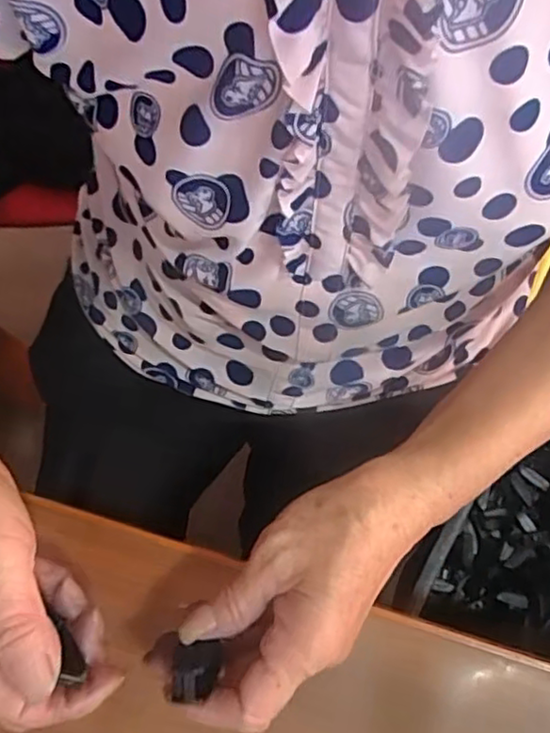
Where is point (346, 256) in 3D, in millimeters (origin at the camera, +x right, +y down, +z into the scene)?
(36, -54, 330)

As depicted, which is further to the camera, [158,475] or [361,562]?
[158,475]

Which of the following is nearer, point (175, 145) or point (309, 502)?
point (309, 502)

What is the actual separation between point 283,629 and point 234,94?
0.212 meters

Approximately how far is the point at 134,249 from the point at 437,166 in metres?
0.247

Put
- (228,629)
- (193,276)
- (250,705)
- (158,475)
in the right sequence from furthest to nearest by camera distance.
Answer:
1. (158,475)
2. (193,276)
3. (228,629)
4. (250,705)

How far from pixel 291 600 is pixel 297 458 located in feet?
1.063

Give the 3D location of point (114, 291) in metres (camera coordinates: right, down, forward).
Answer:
(-0.113, -0.052, 0.478)

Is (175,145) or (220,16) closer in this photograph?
(220,16)

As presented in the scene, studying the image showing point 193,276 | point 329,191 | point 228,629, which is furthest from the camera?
point 193,276

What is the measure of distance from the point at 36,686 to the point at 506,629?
0.764 meters

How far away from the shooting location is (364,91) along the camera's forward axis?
0.247 meters

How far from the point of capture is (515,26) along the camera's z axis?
225mm

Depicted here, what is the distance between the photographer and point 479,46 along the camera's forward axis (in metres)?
0.229

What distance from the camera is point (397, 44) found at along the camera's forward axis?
0.749 feet

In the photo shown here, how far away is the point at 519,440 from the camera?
0.291 m

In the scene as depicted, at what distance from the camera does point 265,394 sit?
17.83 inches

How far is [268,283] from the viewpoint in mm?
360

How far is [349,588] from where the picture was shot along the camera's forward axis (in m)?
0.260

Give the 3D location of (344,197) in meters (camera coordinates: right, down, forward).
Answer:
(0.032, -0.076, 0.302)

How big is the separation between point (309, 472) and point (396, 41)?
0.413 m

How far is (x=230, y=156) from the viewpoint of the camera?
0.966 feet
